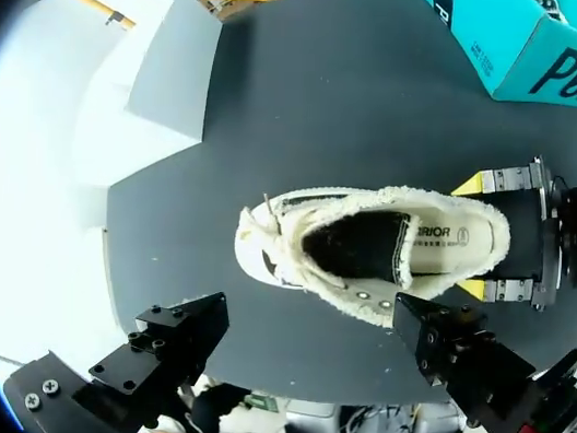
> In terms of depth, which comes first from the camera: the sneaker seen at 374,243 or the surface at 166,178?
the sneaker seen at 374,243
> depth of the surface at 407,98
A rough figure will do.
roughly 211mm
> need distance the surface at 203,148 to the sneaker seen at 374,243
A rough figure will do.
roughly 272mm
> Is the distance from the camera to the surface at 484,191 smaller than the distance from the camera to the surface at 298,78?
yes
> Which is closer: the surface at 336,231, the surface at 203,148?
the surface at 336,231
